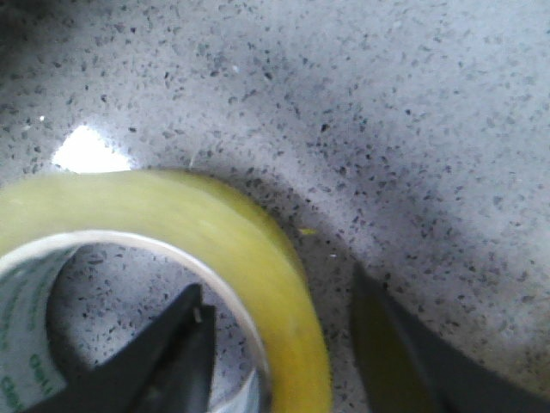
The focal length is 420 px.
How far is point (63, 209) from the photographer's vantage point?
0.095 m

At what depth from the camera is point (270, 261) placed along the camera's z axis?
10.0cm

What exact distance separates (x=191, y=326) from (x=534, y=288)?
0.127m

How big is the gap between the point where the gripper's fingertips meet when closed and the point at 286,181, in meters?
0.048

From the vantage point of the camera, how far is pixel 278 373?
0.330ft

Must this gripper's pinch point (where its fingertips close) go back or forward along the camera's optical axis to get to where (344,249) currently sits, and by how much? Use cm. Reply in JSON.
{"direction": "forward", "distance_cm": 3.4}

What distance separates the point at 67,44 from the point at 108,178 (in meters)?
0.070

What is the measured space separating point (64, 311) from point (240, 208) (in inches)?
3.42

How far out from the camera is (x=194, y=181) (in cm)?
10.2

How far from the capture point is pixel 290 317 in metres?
0.101

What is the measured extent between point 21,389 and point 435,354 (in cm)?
12.1

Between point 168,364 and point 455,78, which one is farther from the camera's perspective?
point 455,78

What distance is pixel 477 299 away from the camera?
6.09 inches

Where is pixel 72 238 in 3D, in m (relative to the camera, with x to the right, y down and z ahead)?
(-0.045, 0.010, 0.096)

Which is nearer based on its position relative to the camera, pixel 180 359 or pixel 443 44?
pixel 180 359

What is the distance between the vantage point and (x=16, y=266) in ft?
0.330

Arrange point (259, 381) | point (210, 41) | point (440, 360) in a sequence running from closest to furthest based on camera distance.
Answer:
point (440, 360)
point (259, 381)
point (210, 41)

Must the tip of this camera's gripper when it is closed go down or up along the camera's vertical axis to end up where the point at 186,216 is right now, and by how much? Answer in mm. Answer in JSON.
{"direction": "up", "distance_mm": 27}

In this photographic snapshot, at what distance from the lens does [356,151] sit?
0.484 ft

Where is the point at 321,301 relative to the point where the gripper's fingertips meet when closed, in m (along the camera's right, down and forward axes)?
(0.015, 0.006, 0.035)

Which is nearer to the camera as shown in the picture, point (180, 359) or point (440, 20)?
point (180, 359)

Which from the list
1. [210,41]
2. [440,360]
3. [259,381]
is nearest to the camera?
[440,360]

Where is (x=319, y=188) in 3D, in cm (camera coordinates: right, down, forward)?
(1.6, -0.3, 14.8)

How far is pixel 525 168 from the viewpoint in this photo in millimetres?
151

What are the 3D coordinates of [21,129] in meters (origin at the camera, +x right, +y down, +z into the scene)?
(-0.083, -0.022, 0.141)

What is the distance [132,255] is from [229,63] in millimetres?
74
